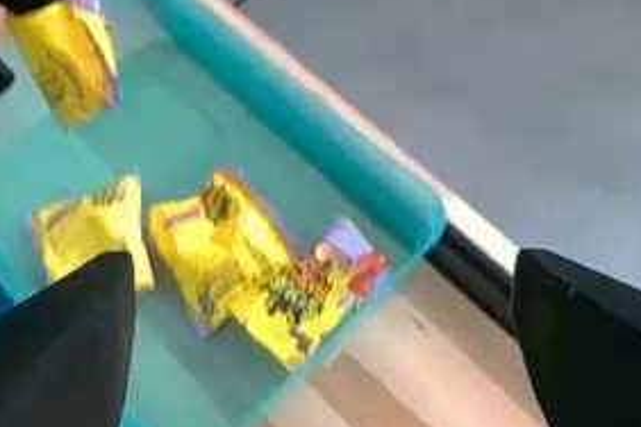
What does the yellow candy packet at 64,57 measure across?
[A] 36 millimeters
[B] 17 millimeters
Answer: A
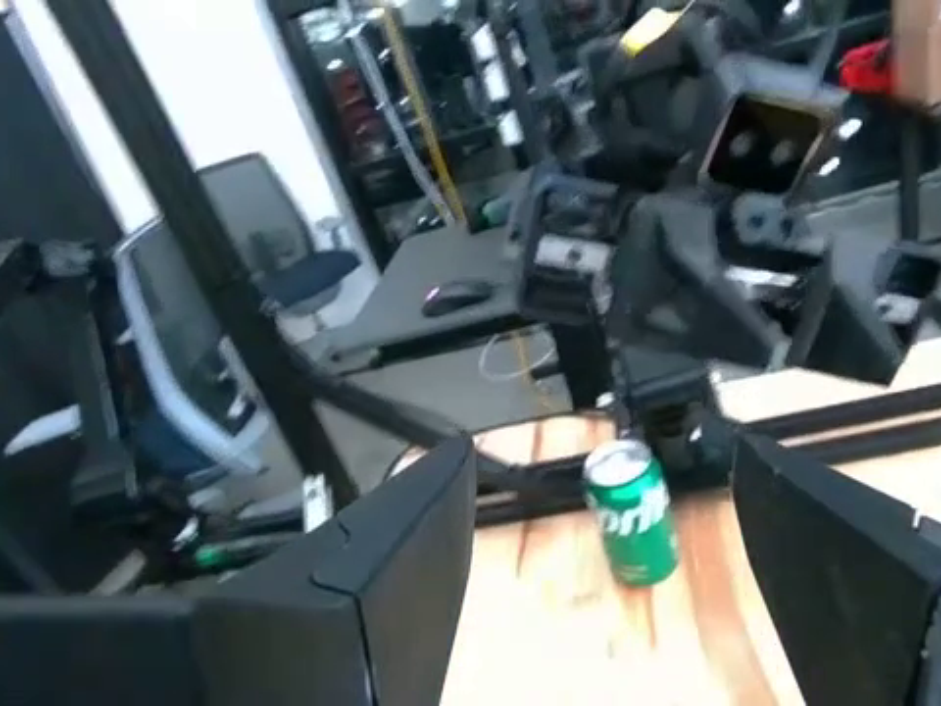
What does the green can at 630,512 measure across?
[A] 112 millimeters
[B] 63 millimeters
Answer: B
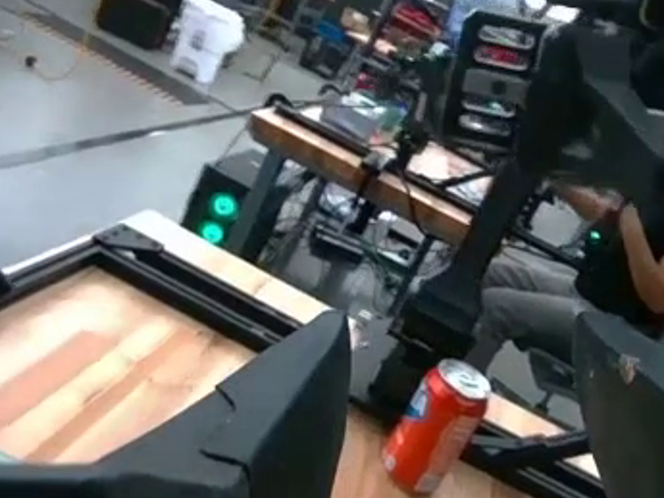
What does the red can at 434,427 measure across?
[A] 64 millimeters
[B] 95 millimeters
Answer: A
